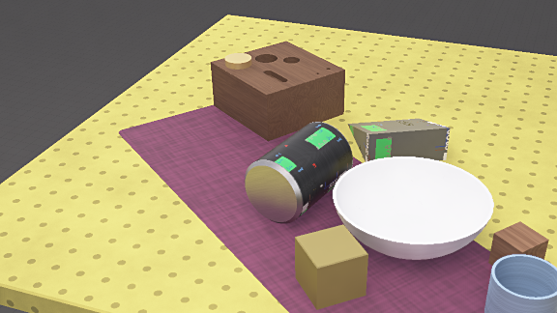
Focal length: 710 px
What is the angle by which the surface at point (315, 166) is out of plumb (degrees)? Roughly 38°
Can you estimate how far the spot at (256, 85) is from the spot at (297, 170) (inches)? Roughly 8.4 inches
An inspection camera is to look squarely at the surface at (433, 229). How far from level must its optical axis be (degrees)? Roughly 89°
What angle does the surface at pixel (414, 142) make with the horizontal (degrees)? Roughly 90°
